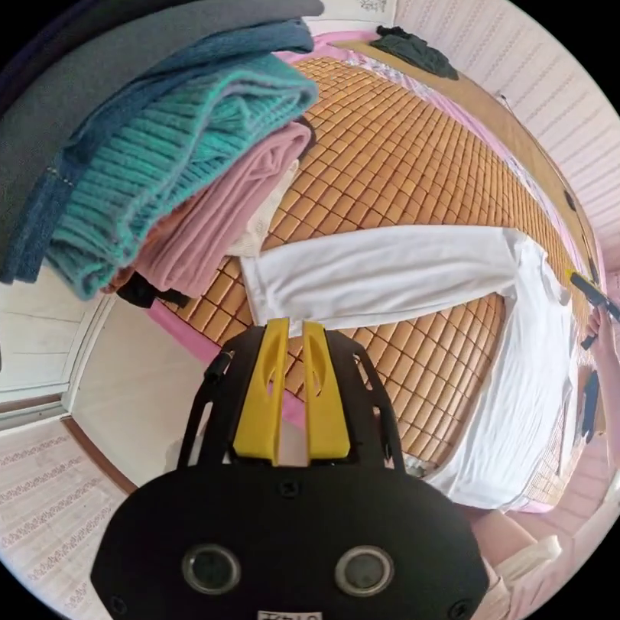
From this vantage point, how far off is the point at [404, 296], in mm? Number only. 292
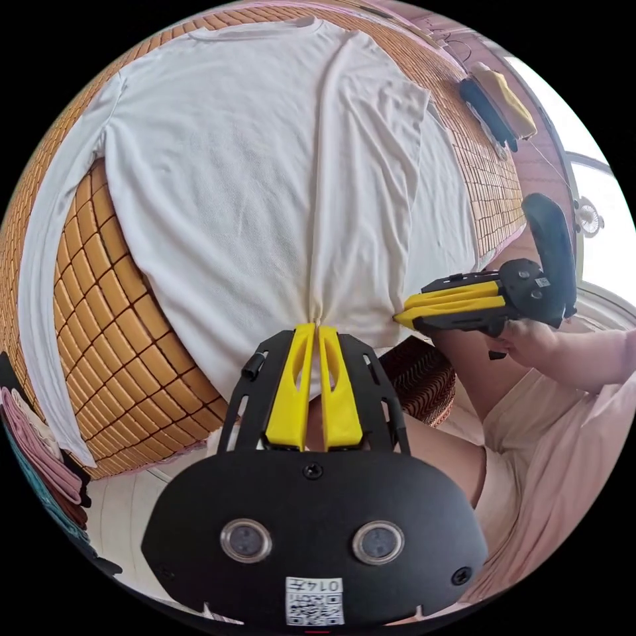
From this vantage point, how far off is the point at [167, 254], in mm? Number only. 117
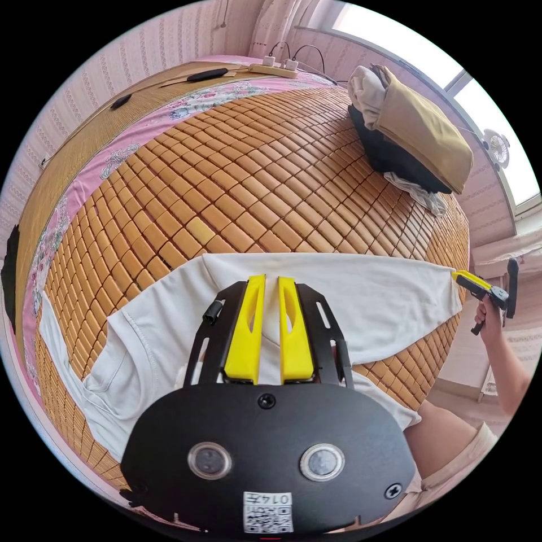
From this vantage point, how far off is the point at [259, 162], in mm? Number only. 215
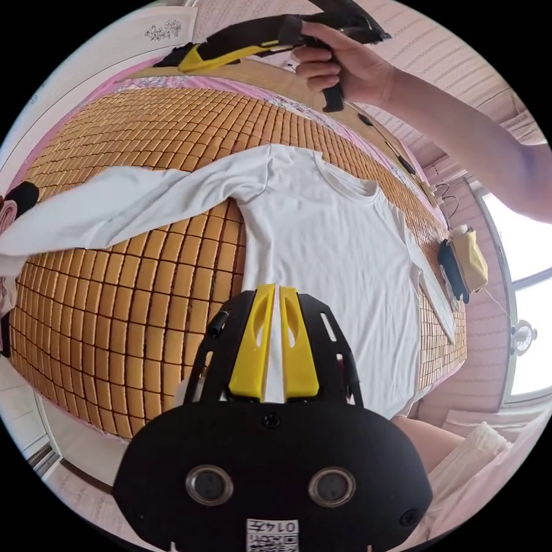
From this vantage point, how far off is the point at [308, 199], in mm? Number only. 333
